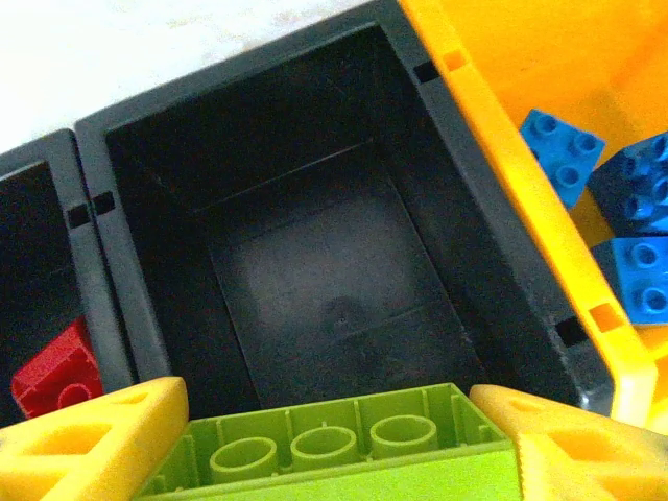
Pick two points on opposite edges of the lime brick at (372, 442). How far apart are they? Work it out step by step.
True size ≈ 6.6 cm
Edge pixels: (176, 442), (513, 442)
Apparent size = 513 − 176 = 337 px
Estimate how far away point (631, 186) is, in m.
0.16
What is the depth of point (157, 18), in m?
0.24
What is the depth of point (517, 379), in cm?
14.6
